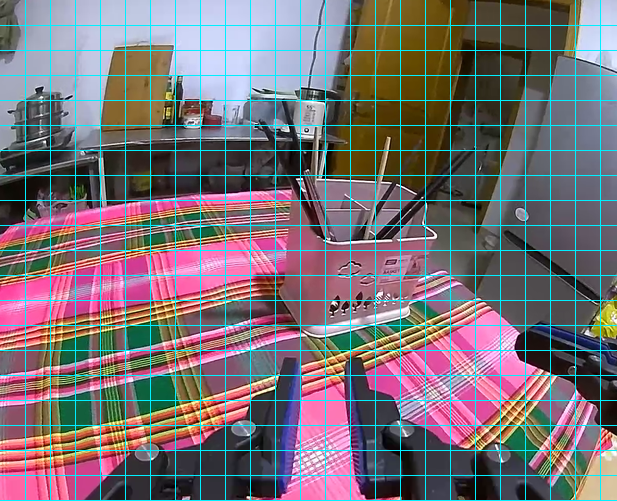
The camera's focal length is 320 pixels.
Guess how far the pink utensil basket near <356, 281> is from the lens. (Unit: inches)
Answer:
12.4
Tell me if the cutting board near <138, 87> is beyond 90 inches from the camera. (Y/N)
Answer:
N
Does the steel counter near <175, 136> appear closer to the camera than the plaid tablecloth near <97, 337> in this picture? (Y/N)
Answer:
N
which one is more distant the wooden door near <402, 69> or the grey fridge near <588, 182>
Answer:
wooden door
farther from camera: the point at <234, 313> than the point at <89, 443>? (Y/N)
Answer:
Y
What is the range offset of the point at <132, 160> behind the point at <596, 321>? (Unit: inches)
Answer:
19.2
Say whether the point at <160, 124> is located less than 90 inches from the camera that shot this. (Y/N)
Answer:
Y
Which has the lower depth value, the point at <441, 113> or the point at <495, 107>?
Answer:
point at <441, 113>
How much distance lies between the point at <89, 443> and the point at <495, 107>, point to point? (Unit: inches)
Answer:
156.2
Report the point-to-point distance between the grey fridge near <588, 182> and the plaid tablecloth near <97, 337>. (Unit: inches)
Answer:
50.5
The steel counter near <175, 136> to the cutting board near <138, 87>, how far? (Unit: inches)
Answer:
16.8
